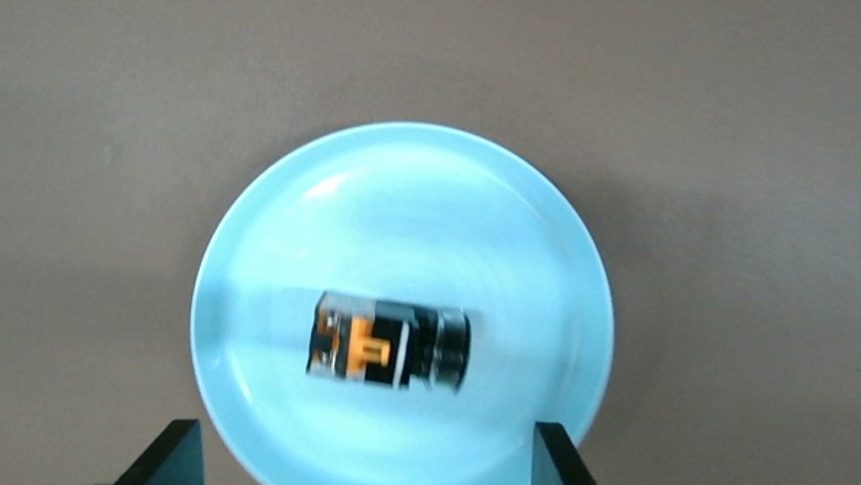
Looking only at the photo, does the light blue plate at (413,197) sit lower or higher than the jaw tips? The light blue plate at (413,197) is higher in the photo.
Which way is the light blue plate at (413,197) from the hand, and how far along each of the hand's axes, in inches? 1 in to the right, 3 in up and 4 in forward in the gripper frame.
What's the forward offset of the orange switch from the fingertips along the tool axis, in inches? That'd be 3 in.
